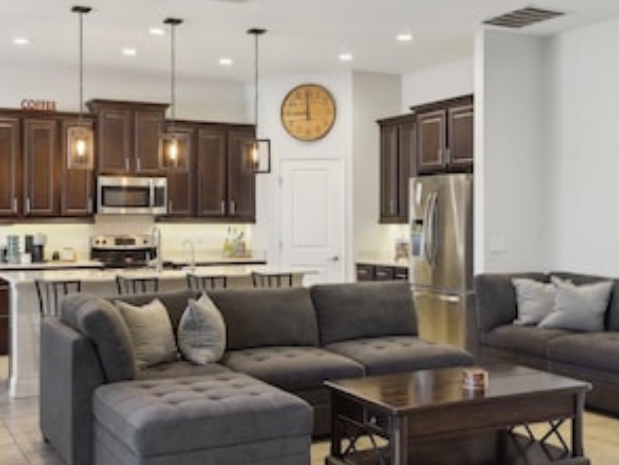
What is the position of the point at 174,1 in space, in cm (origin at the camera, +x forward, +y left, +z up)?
(606, 97, 166)

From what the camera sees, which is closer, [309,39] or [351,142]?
[309,39]

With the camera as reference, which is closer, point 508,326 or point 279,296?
point 279,296

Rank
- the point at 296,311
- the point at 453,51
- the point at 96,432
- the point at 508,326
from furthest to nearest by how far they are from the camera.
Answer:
1. the point at 453,51
2. the point at 508,326
3. the point at 296,311
4. the point at 96,432

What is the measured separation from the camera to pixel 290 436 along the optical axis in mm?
3887

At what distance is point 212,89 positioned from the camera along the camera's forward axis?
31.9 ft

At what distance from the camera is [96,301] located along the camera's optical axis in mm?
4606

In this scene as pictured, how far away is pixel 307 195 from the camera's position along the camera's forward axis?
9.31m

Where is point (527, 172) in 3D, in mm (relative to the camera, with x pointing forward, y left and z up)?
(7235, -1864, 518)

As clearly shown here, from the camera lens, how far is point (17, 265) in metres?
8.20

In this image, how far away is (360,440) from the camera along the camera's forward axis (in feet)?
16.5

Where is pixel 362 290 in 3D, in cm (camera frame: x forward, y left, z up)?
(595, -37, -40)

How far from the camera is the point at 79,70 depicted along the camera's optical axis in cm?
883

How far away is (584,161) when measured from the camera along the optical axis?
22.8 feet

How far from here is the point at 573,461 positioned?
4.36 meters

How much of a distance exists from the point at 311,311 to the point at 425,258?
236 centimetres

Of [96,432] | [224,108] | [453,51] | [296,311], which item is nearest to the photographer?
[96,432]

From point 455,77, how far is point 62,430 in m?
5.65

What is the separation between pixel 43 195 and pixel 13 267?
0.81m

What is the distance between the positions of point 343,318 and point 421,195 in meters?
2.44

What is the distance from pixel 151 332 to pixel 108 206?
4.14 metres

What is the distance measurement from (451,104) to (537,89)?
0.82m

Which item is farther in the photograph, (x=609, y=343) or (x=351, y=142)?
(x=351, y=142)
